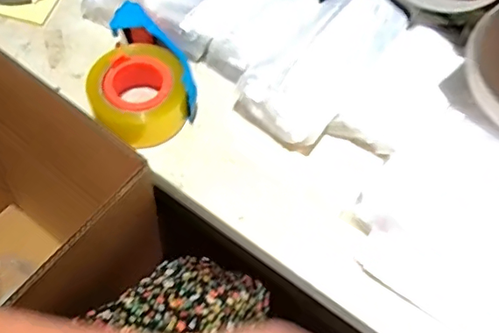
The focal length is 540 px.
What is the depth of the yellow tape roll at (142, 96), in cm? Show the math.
Opposite edges: (135, 43), (135, 149)
Real span: about 11.8 cm
Apparent span = 149 - 43 = 106 px
Distance from the camera = focal length * real span / apparent span = 540 * 11.8 / 106 = 60.1 cm
